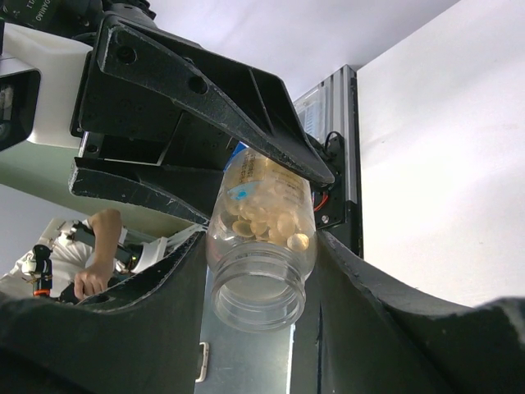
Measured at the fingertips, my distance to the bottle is 2 cm.
